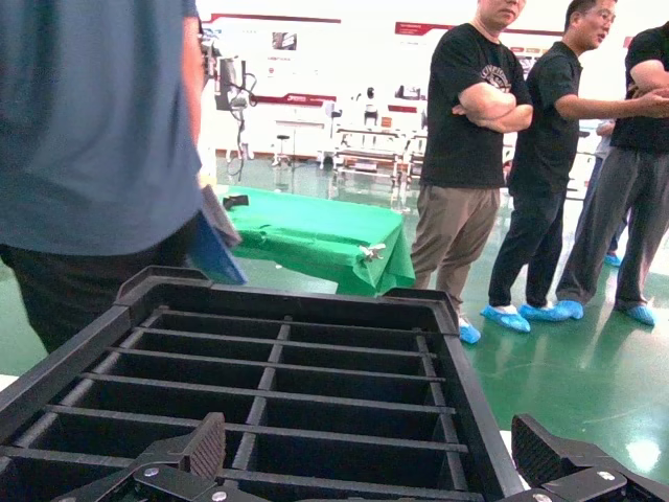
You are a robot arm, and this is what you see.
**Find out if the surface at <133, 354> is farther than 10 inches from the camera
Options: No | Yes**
Yes

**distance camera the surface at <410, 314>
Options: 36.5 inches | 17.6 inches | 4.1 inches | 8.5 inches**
17.6 inches

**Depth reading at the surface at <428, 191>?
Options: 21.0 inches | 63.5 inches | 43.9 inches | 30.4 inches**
63.5 inches

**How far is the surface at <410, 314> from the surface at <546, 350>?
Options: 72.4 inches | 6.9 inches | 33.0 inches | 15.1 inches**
72.4 inches

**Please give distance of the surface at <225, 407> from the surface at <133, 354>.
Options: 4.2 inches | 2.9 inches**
4.2 inches

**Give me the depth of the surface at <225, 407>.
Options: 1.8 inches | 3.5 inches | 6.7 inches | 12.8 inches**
12.8 inches

